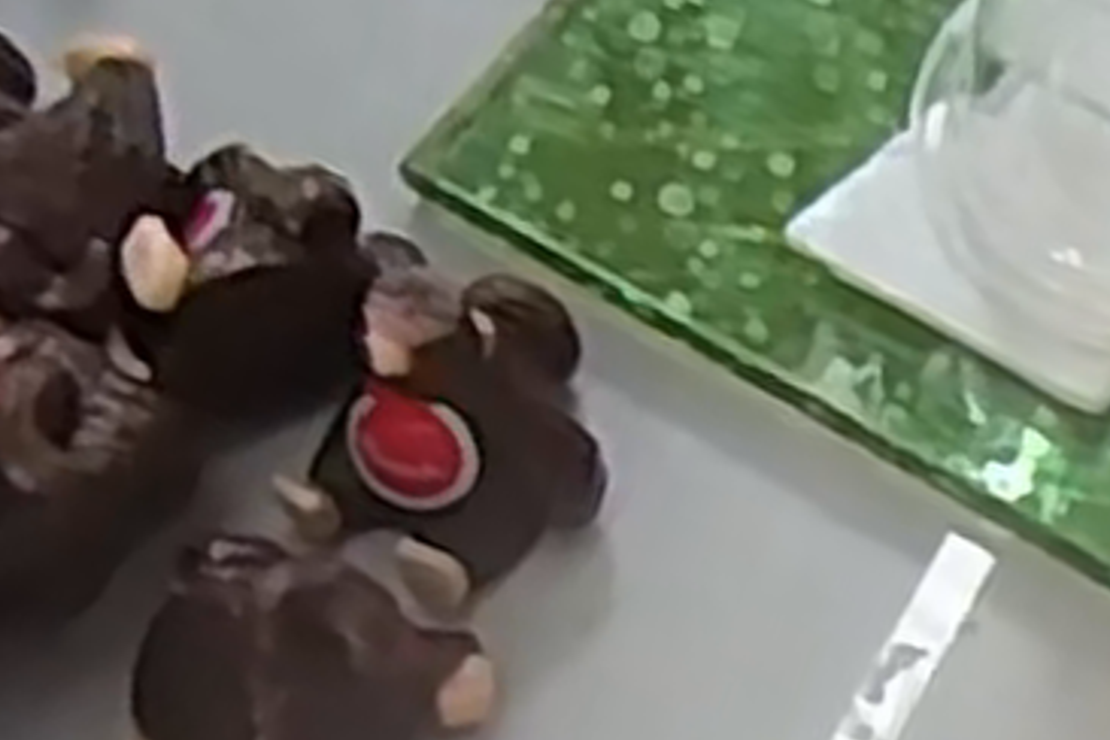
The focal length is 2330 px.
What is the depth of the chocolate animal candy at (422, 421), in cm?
17.8
